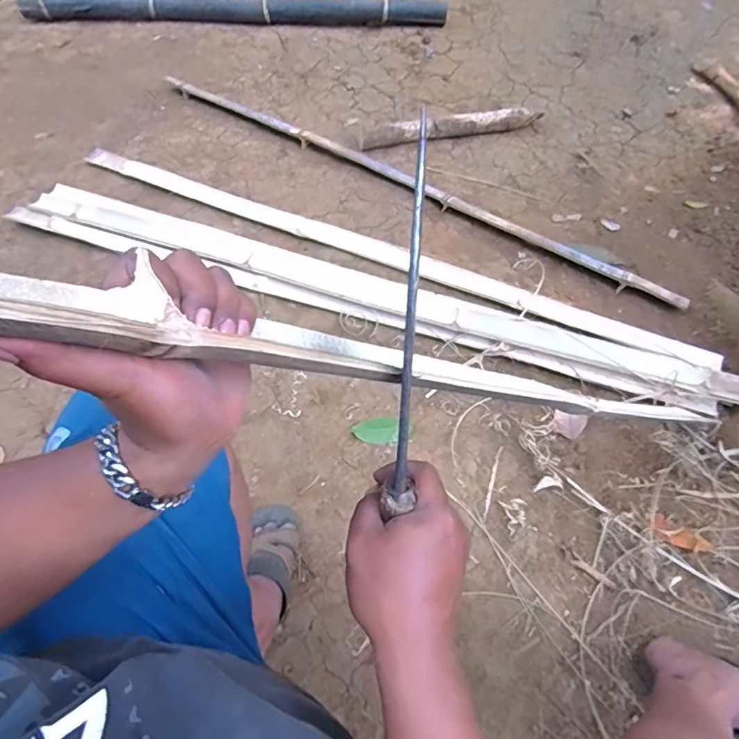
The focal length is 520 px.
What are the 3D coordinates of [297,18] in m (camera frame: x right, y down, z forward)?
(-0.293, -1.432, 2.121)

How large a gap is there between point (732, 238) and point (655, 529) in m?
0.950

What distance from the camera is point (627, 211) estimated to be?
4.919ft

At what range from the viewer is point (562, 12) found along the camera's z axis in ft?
7.218

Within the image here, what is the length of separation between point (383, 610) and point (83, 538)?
182 mm

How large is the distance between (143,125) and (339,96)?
0.662m

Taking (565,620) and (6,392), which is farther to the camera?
(6,392)

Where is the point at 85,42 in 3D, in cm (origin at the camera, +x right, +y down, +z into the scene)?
(-115.1, -132.6, 211.1)

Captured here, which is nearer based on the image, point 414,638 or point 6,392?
point 414,638

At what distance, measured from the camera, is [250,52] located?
200.2cm

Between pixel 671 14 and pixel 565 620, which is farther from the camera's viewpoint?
pixel 671 14

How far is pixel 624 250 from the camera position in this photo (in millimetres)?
1406

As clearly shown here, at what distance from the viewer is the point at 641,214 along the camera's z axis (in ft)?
4.887

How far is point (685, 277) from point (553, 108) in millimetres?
836

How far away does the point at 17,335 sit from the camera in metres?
0.211

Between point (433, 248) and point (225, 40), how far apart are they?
1.418 m

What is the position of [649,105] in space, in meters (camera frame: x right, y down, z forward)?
(0.965, -0.910, 1.795)

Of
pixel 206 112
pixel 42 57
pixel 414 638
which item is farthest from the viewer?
pixel 42 57

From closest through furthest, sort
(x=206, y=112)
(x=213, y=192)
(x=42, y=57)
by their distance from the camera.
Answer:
1. (x=213, y=192)
2. (x=206, y=112)
3. (x=42, y=57)

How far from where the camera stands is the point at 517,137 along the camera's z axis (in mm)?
1680

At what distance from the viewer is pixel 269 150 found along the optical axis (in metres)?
1.621

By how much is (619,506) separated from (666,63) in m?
1.856

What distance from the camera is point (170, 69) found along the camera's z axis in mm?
1967
